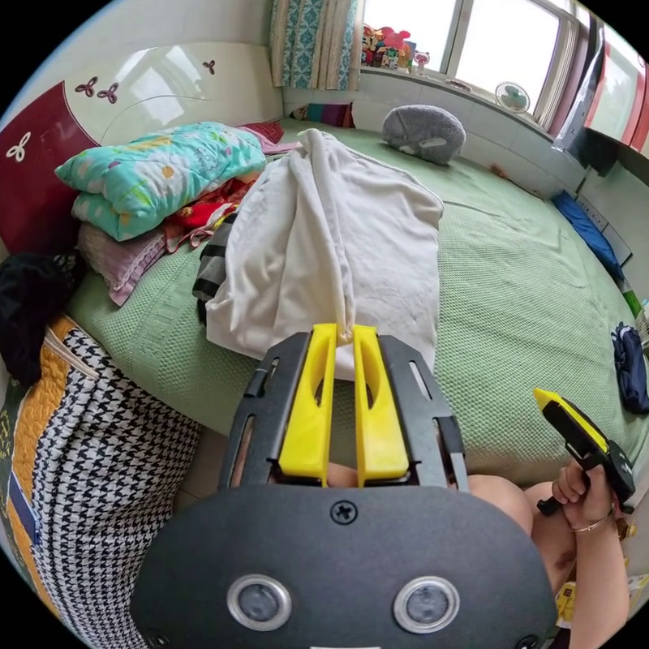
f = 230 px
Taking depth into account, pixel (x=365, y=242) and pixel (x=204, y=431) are 877 mm apart.
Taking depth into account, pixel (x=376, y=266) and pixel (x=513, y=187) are 1673 mm apart.
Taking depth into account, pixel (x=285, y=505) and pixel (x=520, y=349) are 531 mm apart.
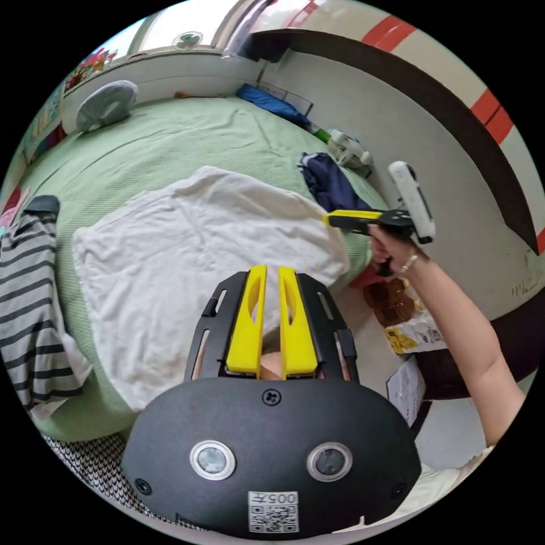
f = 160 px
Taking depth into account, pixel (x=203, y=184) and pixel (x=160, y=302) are 299 mm apart.
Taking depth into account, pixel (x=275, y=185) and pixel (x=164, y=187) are 318 mm apart.
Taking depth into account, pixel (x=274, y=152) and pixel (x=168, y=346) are 721 mm apart.
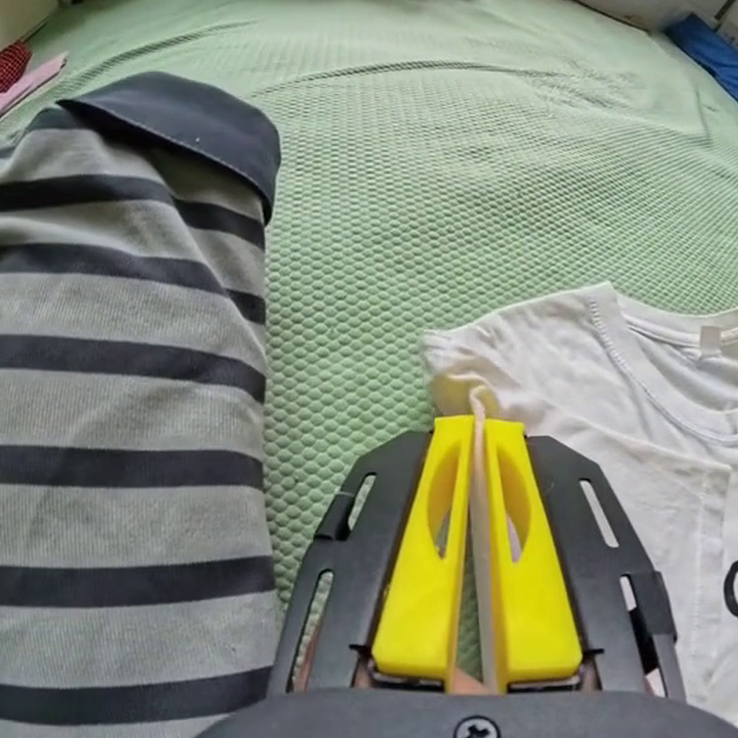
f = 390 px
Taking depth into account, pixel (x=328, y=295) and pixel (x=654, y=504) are 279 mm apart.
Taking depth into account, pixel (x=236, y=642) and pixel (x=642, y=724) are 133 mm apart.
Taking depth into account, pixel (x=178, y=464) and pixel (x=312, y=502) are 99 mm apart.
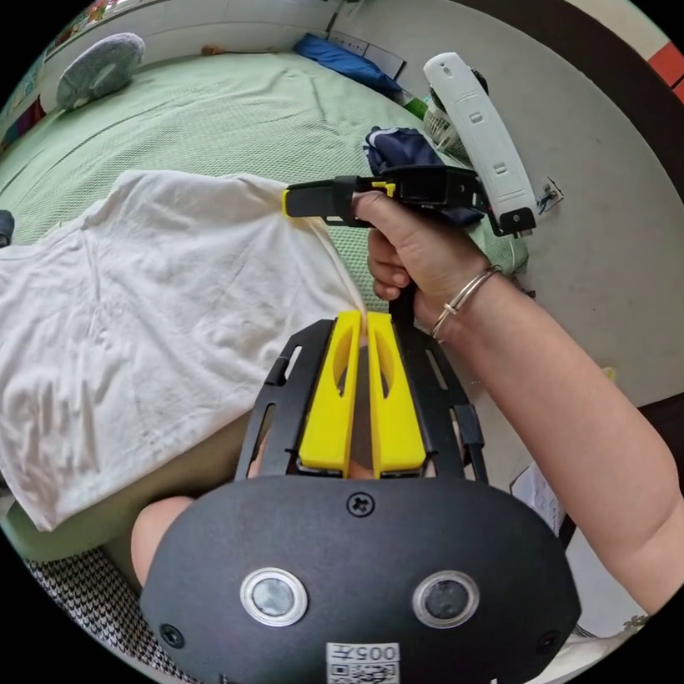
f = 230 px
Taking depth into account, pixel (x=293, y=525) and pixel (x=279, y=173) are 485 mm apart.
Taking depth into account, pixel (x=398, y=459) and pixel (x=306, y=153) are 568 mm apart.
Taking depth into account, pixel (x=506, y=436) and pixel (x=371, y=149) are 1495 mm apart.
